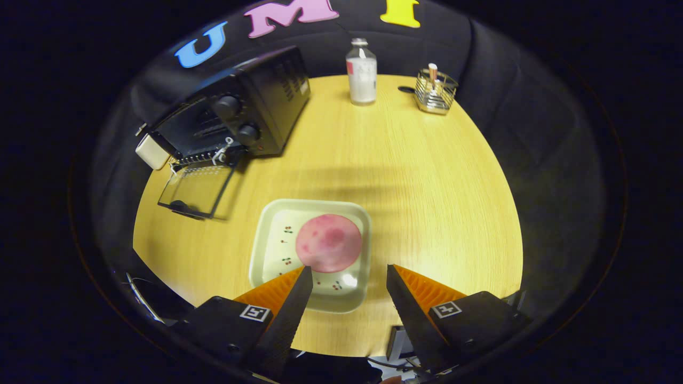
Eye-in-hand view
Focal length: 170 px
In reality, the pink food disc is 8.2 cm wide.
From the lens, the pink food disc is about 20.4 cm away.
